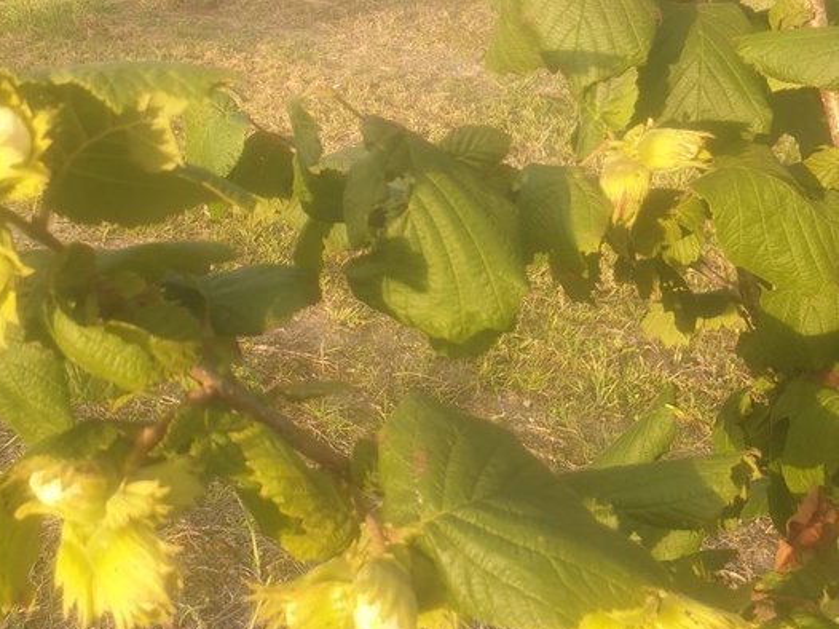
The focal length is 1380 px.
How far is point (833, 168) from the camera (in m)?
0.522
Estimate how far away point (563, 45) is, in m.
0.510
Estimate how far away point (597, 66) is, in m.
0.507
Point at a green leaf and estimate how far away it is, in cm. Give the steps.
Location: (501, 524)
Edge pixels: (383, 428), (622, 607)
Apparent size = sqrt((622 - 383)^2 + (607 - 428)^2) = 299 px
Real size ≈ 9.4 cm
Depth = focal length * real size / apparent size = 1380 * 9.4 / 299 = 43.4 cm
